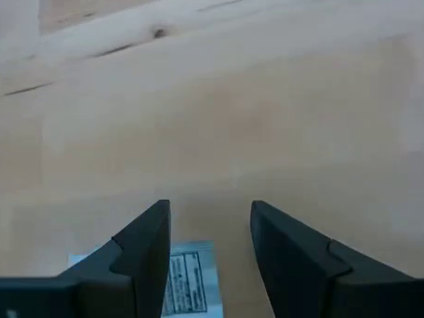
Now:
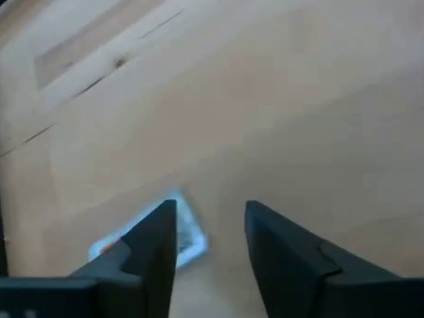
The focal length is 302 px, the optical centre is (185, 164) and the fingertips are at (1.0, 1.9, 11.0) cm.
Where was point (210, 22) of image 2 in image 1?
[284, 23]
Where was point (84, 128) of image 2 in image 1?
[93, 100]
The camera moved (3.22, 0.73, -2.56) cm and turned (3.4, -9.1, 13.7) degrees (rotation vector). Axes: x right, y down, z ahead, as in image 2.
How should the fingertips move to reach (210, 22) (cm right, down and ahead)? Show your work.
Match in image 1: (284, 23)
Lens distortion: small
Without the rotation = (284, 23) rotated by (-3.4, 9.1, -13.7) degrees = (300, 11)
Shift in x = 300 - 210 = 90 px
Pixels from centre = 300 - 185 = 115 px
Depth = (focal length * move right - pixels from centre * move ahead) / shift = (302 * 3.22 - 115 * (-2.56)) / 90 = (972.44 - (-294.4)) / 90 = 1266.84 / 90 = 14.1 cm
Right of the camera = (x - centre x) * depth / focal length = (210 - 185) * 14.1 / 302 = 1.2 cm
Down from the camera = (y - centre y) * depth / focal length = (22 - 164) * 14.1 / 302 = -6.6 cm
Offset = (right, down, depth) - fingertips = (1.2, -6.6, 14.1) - (1.0, 1.9, 11.0) = (0.2, -8.5, 3.1) cm
Between the fingers? no
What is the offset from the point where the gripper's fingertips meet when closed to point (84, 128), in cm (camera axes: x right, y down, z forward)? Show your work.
Match in image 1: (93, 100)
Lens distortion: small
Without the rotation = (93, 100) rotated by (-3.4, 9.1, -13.7) degrees = (134, 137)
Shift in x = 134 - 84 = 50 px
Pixels from centre = 134 - 185 = -51 px
Depth = (focal length * move right - pixels from centre * move ahead) / shift = (302 * 3.22 - (-51) * (-2.56)) / 50 = (972.44 - 130.56) / 50 = 841.88 / 50 = 16.8 cm
Right of the camera = (x - centre x) * depth / focal length = (84 - 185) * 16.8 / 302 = -5.6 cm
Down from the camera = (y - centre y) * depth / focal length = (128 - 164) * 16.8 / 302 = -2.0 cm
Offset = (right, down, depth) - fingertips = (-5.6, -2.0, 16.8) - (1.0, 1.9, 11.0) = (-6.6, -3.9, 5.8) cm
Between the fingers? no
